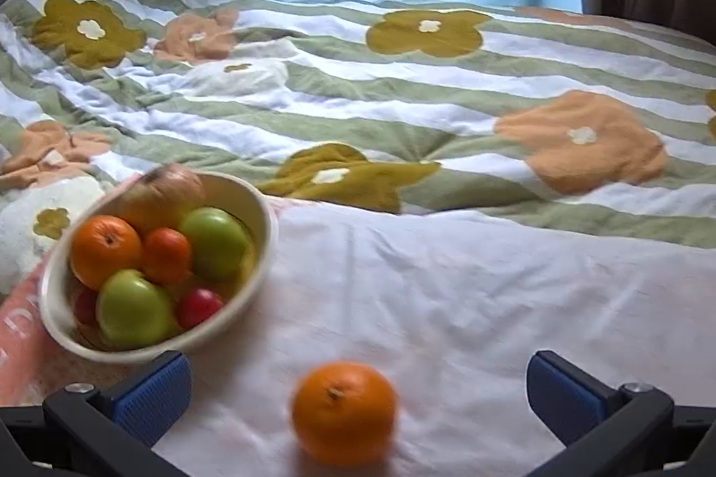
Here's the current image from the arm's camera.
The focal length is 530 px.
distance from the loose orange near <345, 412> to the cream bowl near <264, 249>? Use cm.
15.5 centimetres
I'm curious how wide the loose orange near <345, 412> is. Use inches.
2.3 inches
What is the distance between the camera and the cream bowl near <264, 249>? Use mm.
377 millimetres
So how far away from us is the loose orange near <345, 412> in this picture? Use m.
0.259 metres
